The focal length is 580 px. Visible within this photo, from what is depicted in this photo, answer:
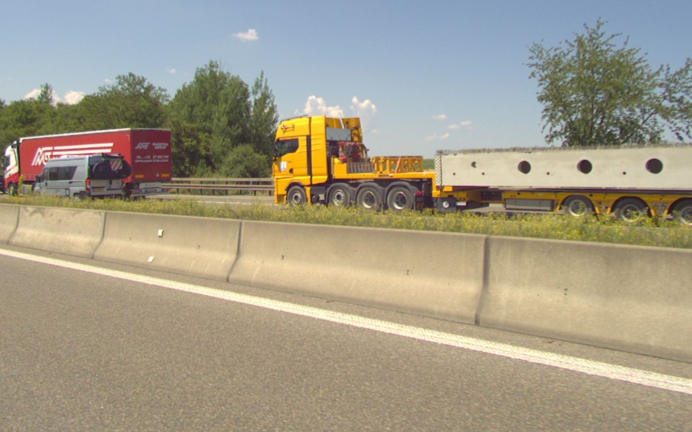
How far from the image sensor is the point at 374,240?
21.4ft

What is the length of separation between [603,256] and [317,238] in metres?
3.15

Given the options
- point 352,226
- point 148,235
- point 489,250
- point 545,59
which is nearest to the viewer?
point 489,250

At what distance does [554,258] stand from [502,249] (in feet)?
1.54

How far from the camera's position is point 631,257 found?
502 cm

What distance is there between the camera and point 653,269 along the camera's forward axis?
4.92 meters

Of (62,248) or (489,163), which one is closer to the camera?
(62,248)

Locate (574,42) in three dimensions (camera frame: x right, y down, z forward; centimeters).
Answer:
(1178, -876, 3040)

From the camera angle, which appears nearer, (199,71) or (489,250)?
(489,250)

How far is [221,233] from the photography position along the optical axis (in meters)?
8.07

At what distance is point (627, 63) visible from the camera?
31.1 m

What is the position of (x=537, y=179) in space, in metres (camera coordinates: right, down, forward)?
(5.59, -1.06, 17.42)

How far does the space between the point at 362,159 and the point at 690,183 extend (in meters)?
10.1

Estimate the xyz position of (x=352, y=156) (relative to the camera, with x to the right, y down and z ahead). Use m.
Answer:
(0.24, -2.33, 23.34)

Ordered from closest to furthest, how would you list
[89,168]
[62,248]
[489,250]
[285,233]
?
[489,250], [285,233], [62,248], [89,168]

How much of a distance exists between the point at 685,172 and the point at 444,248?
1190 cm

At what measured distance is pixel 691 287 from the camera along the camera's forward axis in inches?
185

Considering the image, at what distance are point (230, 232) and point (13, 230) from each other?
695cm

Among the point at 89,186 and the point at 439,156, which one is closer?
the point at 439,156

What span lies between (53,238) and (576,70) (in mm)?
26778

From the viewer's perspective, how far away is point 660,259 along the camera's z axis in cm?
490

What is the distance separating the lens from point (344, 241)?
22.1ft

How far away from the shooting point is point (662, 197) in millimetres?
15716
